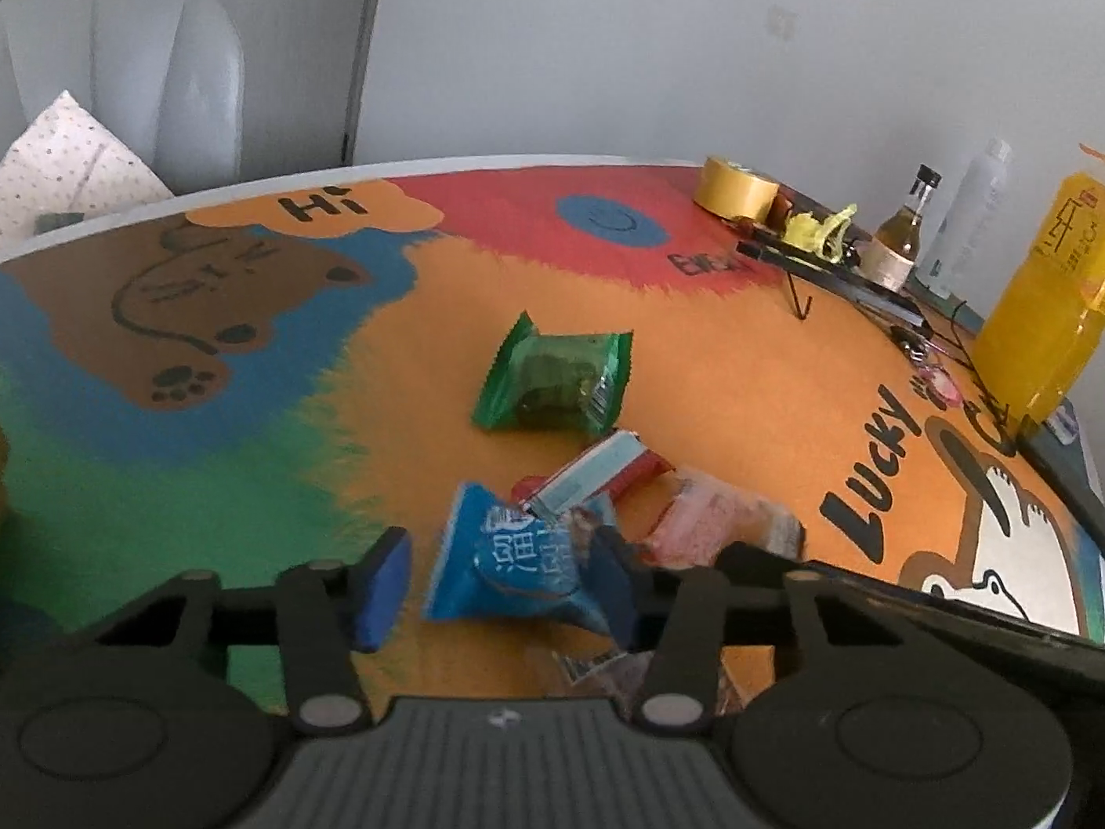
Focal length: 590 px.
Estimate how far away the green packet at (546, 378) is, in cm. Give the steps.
True size ≈ 5.4 cm
Edges: (489, 368), (624, 392)
Apparent size = √((624 − 489)² + (392 − 368)²) = 137 px
Distance = focal length × true size ÷ apparent size = 590 × 5.4 ÷ 137 = 23.3 cm
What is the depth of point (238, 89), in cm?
70.3
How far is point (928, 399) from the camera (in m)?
0.353
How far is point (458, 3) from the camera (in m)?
1.260
